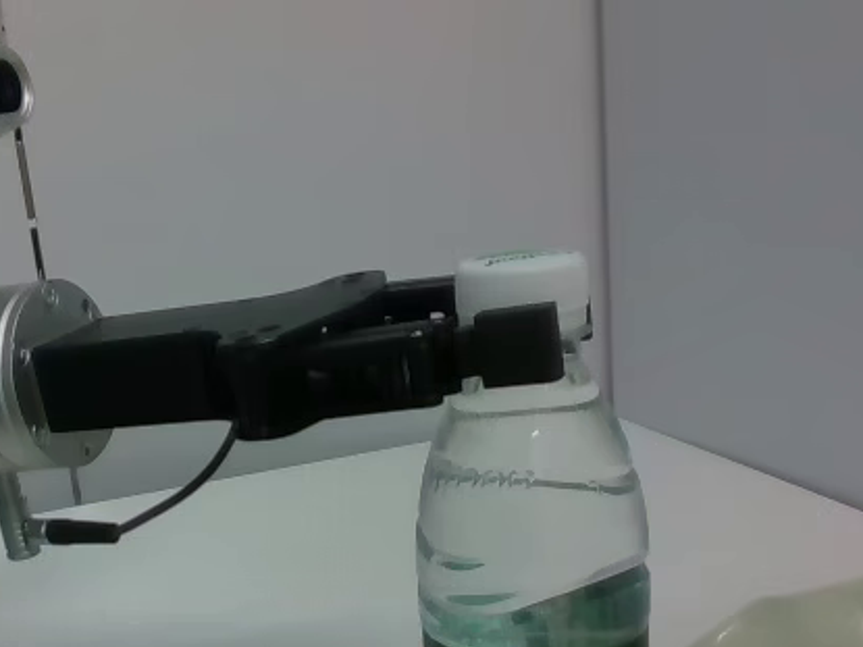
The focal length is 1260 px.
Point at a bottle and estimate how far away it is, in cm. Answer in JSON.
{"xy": [533, 510], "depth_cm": 31.7}
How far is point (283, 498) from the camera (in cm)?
73.0
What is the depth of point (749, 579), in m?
0.56
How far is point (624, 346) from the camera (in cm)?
80.3
